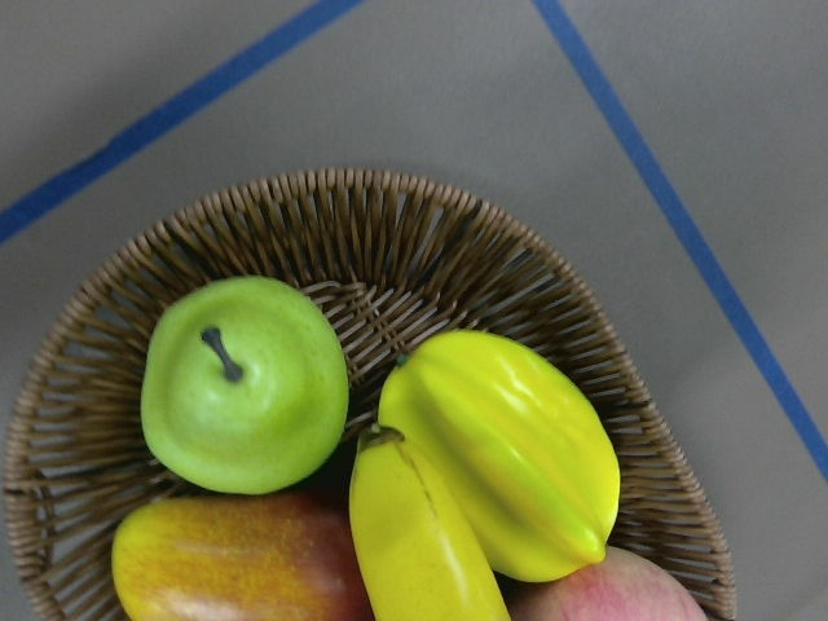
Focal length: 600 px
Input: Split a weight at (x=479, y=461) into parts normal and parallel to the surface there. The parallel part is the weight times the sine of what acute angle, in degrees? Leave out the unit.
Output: 27
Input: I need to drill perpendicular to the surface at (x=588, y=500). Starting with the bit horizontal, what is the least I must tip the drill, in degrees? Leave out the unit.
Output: 66
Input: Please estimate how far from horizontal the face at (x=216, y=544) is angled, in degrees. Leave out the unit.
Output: 39
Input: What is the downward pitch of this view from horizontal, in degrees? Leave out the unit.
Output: 79
